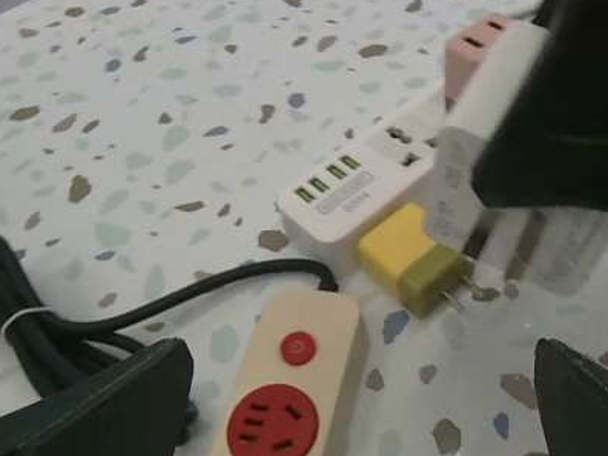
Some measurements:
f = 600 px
The plug located at (419, 270) — how far ahead of the fingertips along the approach axis? -> 99 mm.
Is the plug located at (419, 270) located on the left relative to the gripper in this image? Write 1 for yes and 0 for no. -> 0
